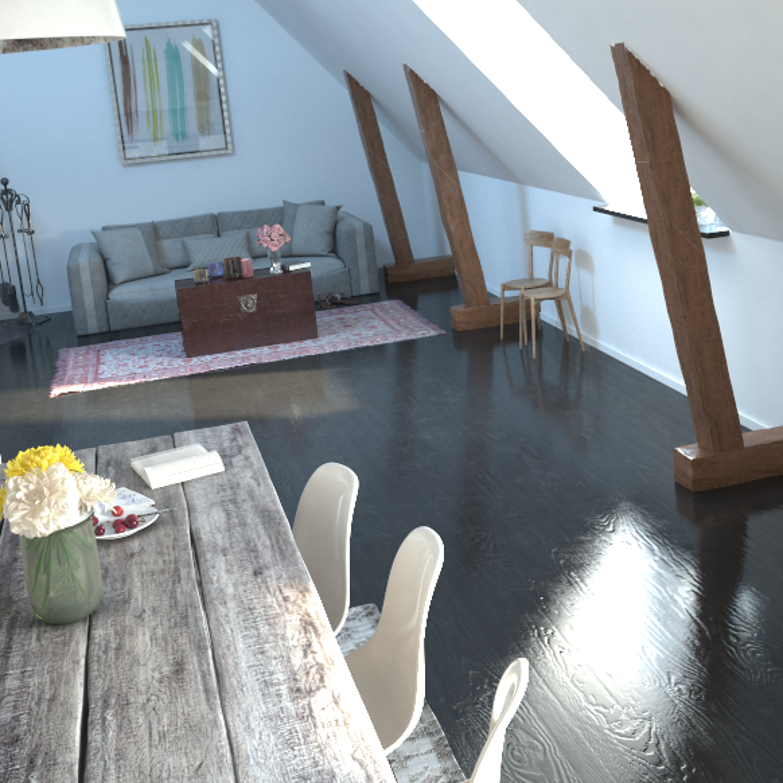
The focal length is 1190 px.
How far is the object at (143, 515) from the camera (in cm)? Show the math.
Endpoints: (94, 522), (172, 510)
Physical size: about 19.8 cm
Size in pixels = sqrt((172 - 94)^2 + (522 - 510)^2) = 79 px
Distance = focal length * physical size / size in pixels = 1190 * 19.8 / 79 = 298.3 cm
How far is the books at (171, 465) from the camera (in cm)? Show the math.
Endpoints: (138, 474), (219, 454)
Physical size: about 23.5 cm
Size in pixels = sqrt((219 - 138)^2 + (474 - 454)^2) = 83 px
Distance = focal length * physical size / size in pixels = 1190 * 23.5 / 83 = 336.9 cm
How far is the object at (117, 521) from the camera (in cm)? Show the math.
Endpoints: (100, 522), (144, 519)
Physical size: about 11.0 cm
Size in pixels = sqrt((144 - 100)^2 + (522 - 519)^2) = 44 px
Distance = focal length * physical size / size in pixels = 1190 * 11.0 / 44 = 297.5 cm
